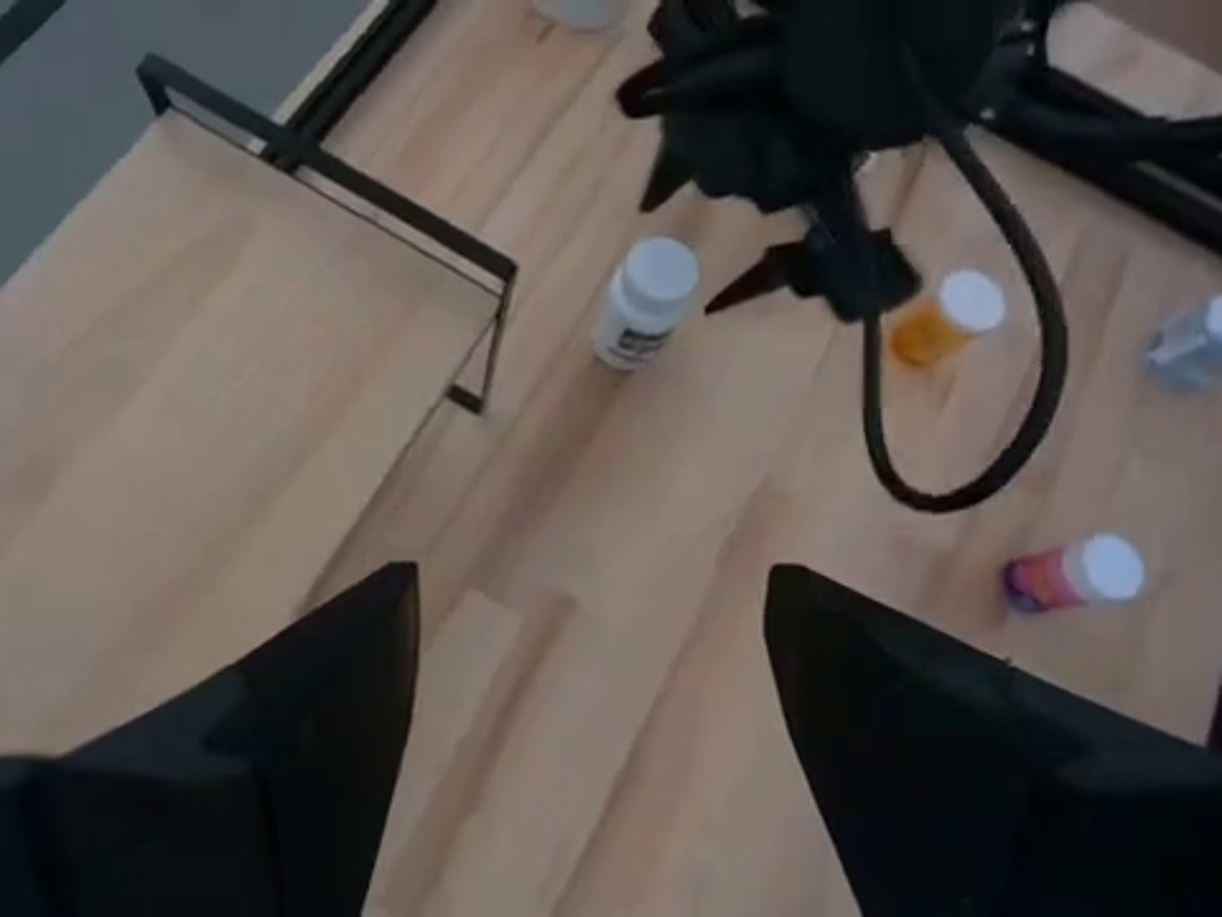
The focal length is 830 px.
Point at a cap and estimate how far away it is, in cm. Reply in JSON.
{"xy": [1111, 571], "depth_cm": 47.8}
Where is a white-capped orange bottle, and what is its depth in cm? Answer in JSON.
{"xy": [958, 314], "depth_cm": 53.4}
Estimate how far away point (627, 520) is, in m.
0.533
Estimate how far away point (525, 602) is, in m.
0.509
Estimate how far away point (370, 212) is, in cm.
53.2
